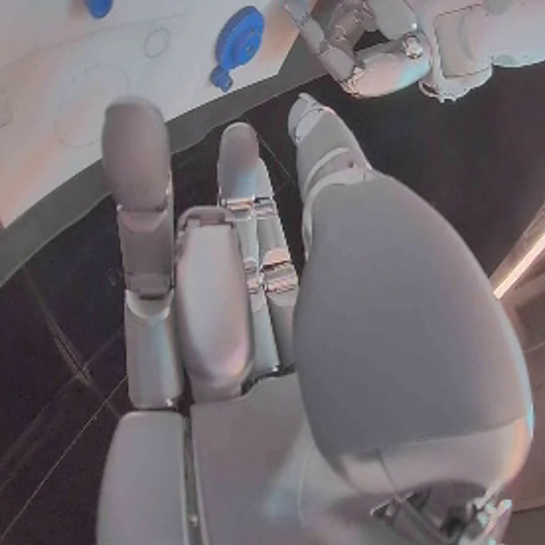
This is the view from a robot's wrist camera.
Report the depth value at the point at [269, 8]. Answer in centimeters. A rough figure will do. About 24 centimeters
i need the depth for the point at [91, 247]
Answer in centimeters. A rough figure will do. About 64 centimeters
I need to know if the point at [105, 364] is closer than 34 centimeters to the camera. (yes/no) No
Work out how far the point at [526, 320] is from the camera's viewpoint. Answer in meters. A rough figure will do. About 1.82 meters
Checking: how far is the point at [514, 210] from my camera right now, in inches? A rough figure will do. About 34 inches
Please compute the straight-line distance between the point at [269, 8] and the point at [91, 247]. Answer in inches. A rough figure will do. About 26 inches
